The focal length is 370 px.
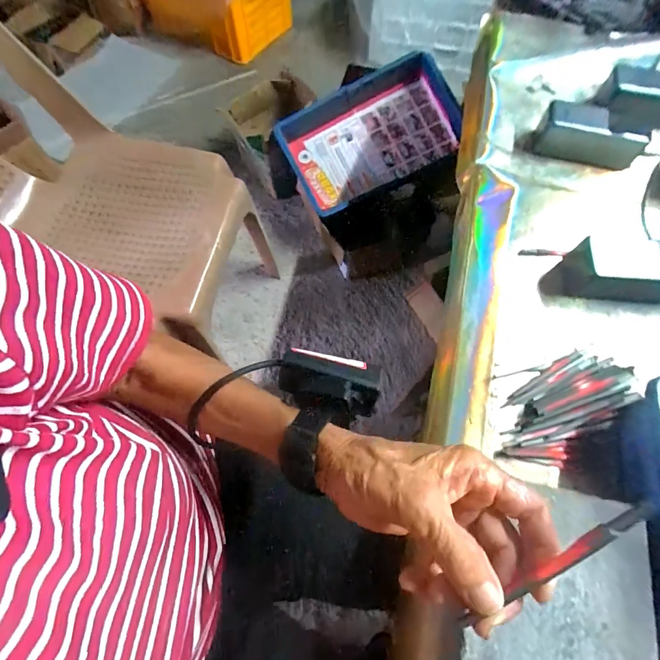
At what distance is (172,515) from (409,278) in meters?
0.85

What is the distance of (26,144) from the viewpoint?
107.4 centimetres

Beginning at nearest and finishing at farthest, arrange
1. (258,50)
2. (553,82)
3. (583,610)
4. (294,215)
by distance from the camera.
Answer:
(583,610) → (553,82) → (294,215) → (258,50)

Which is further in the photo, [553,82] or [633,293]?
[553,82]

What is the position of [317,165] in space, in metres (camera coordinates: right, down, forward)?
(-0.033, -0.424, 0.964)

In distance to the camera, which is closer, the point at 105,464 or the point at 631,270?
the point at 105,464

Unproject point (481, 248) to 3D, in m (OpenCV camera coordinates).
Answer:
(0.201, -0.108, 0.498)

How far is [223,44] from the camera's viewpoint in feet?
4.29

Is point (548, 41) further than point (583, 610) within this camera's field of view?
Yes

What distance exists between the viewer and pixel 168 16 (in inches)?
49.00

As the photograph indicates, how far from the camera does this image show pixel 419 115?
37.81 inches

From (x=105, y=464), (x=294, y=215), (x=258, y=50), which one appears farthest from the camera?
(x=258, y=50)

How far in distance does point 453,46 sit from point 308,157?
741 mm

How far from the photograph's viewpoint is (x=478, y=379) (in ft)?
1.33

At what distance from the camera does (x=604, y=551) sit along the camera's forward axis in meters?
0.29

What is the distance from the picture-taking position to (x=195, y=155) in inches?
26.20

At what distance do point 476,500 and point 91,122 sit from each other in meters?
0.80

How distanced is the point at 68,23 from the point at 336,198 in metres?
1.10

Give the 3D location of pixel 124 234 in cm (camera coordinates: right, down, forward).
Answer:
(-36.7, -17.0, 67.0)

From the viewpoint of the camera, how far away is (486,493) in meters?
0.20

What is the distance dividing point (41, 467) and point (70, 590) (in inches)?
2.41

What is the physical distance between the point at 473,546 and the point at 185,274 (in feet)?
1.82

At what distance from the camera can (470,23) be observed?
1.20 meters
